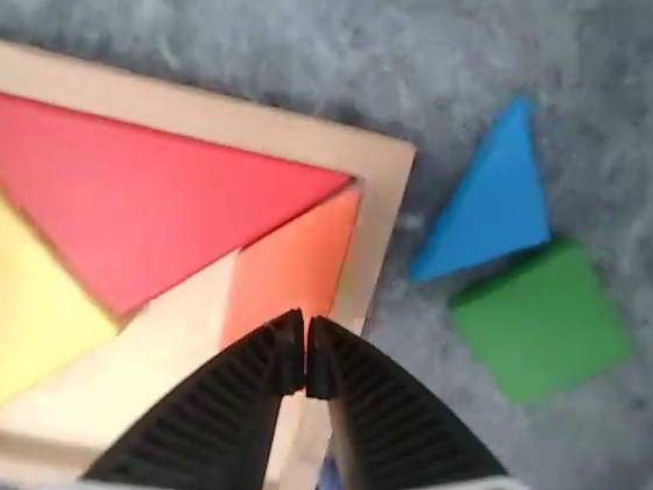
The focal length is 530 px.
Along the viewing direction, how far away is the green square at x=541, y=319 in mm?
134 mm

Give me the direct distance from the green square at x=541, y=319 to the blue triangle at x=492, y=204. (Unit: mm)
35 mm

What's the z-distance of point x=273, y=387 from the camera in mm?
105 mm

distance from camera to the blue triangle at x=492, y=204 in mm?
121 mm

